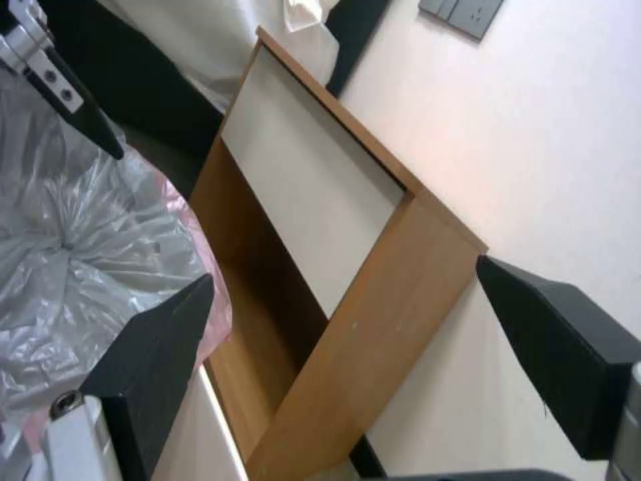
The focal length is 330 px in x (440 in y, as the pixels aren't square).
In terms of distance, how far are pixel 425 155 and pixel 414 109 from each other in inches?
3.58

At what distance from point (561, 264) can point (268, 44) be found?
55.1 centimetres

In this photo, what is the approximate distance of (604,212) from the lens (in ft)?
1.646

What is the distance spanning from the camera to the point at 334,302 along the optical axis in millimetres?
403

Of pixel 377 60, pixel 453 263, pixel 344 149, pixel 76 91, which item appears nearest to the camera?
pixel 76 91

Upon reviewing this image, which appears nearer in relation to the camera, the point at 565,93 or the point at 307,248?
the point at 307,248

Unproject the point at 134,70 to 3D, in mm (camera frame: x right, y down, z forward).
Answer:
(-325, -221, 558)

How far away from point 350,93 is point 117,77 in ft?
1.736

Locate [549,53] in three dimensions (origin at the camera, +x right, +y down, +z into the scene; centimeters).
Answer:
(41.0, -25.2, 58.0)

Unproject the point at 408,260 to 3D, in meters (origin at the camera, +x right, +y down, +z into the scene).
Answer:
(0.112, 0.019, 0.420)

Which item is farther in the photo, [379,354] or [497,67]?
[497,67]

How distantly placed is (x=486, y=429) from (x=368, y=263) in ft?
1.213

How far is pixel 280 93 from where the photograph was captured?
0.518 metres

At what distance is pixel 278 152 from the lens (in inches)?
19.81

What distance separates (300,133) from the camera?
0.476 meters

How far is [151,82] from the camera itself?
583 millimetres

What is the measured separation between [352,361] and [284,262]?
42.7cm

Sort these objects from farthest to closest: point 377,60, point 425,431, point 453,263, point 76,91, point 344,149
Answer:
1. point 377,60
2. point 425,431
3. point 453,263
4. point 344,149
5. point 76,91

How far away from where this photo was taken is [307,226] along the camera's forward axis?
0.445 metres

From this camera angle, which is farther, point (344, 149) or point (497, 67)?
point (497, 67)

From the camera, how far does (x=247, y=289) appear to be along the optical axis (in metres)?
0.754

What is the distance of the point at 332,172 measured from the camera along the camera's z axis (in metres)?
0.427

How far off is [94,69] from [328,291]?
47.8cm
